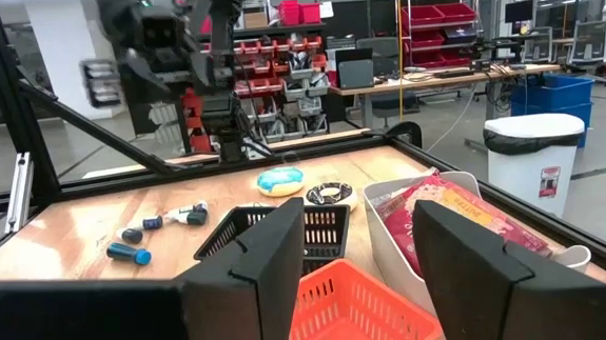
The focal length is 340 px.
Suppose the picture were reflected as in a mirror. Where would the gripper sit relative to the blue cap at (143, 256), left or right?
left
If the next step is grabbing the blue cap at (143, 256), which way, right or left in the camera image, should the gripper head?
left
